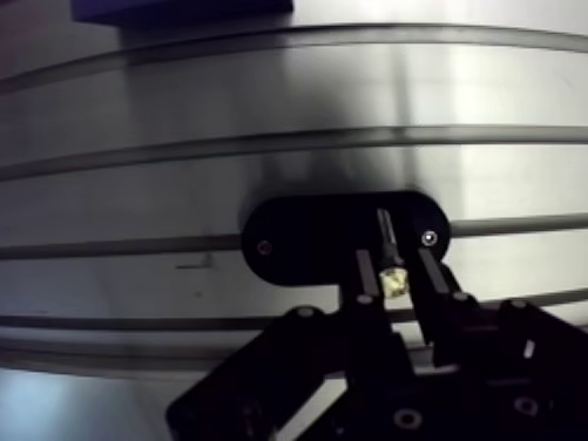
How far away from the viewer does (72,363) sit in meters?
0.260

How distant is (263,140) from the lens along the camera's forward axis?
0.717 ft

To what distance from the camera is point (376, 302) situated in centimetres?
13.6

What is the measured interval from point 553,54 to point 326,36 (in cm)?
11.6

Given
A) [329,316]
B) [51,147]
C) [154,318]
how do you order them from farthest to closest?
1. [154,318]
2. [51,147]
3. [329,316]

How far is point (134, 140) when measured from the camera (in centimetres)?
21.5

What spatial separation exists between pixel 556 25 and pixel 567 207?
0.100m

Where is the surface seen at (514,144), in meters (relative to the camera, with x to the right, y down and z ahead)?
(0.112, -0.039, 0.208)

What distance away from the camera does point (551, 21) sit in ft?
0.604

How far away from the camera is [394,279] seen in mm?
174

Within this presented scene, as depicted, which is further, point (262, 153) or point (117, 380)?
point (117, 380)

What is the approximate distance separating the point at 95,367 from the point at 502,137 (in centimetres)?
27.5

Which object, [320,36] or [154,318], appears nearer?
[320,36]

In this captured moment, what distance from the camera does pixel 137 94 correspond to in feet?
0.681

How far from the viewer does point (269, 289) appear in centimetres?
24.0

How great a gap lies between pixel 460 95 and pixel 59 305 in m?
0.259

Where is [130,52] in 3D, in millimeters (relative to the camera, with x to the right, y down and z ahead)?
(-82, -84, 203)

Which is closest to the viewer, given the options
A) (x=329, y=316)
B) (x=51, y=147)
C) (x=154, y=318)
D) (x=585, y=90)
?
(x=329, y=316)

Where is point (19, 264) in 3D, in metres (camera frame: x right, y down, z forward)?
(-0.172, 0.027, 0.243)

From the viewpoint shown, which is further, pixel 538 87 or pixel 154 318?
pixel 154 318

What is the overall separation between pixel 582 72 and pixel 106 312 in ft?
0.991

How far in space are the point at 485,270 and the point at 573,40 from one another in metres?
0.137

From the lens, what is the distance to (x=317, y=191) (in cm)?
22.1
